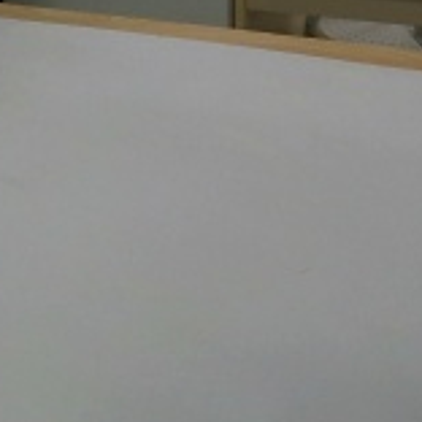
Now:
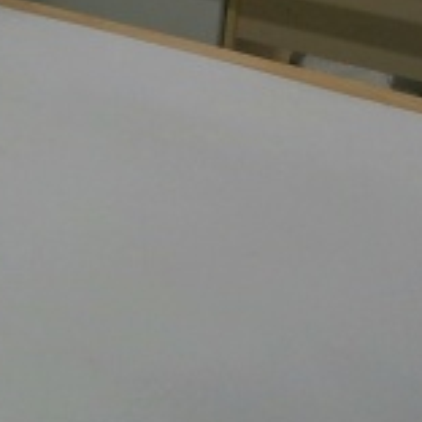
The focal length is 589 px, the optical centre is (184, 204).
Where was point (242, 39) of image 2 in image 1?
[253, 10]
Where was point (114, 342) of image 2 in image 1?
[160, 389]
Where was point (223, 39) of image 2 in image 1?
[233, 16]
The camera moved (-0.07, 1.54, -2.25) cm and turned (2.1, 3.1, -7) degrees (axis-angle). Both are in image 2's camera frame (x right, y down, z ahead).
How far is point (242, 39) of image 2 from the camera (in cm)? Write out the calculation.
In image 1: (253, 10)
Lens distortion: small
With the camera's turn undone = (253, 10) rotated by (-2.1, -3.1, 7) degrees = (242, 42)
Parallax in y = 42 − 39 = 3 px, too small to triangulate
Depth by eye ≈ 156.4 cm
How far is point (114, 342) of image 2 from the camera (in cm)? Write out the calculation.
In image 1: (160, 389)
Lens distortion: small
With the camera's turn undone = (160, 389) rotated by (-2.1, -3.1, 7) degrees = (103, 408)
Parallax in y = 408 − 342 = 66 px
Pixels from centre = 408 − 204 = 204 px
Depth = (focal length × move down − pixels from centre × move ahead) / parallax = (589 × 1.54 − 204 × (-2.25)) / 66 = (907.06 − (-459)) / 66 = 1366.06 / 66 = 20.7 cm
